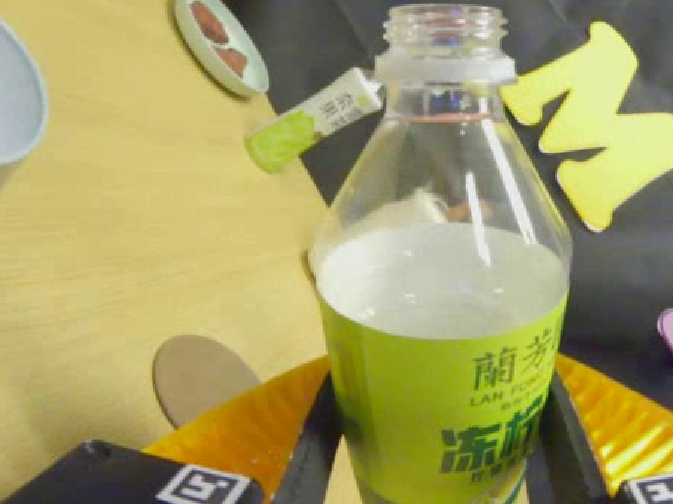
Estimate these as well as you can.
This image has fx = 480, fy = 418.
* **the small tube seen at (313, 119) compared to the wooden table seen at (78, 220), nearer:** The wooden table.
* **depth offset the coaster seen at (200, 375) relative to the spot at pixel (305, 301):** -244 mm.
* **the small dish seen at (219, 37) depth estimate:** 643 mm.
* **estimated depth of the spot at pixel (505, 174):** 95 mm.
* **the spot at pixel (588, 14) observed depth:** 659 mm.
